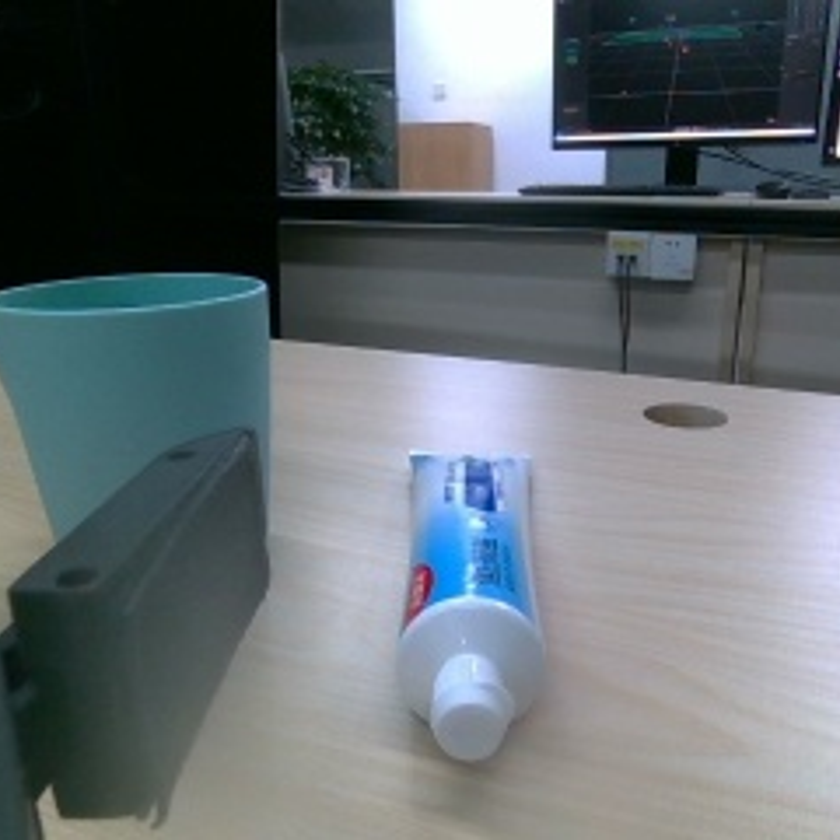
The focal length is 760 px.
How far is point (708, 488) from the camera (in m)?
0.35
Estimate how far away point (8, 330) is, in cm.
21.2
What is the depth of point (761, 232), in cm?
113.5
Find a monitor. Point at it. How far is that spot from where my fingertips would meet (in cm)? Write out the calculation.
Where the fingertips would meet: at (552, 463), depth ≈ 11.2 cm
Monitor: at (687, 75), depth ≈ 165.5 cm
Forward = object depth − fingertip depth = 165.5 − 11.2 = 154.3 cm
Right of the fingertips ≈ 41.8 cm
Down from the fingertips ≈ -75.8 cm
Distance = √(forward² + right² + down²) = √(154.3² + 41.8² + (-75.8)²) = 176.9 cm
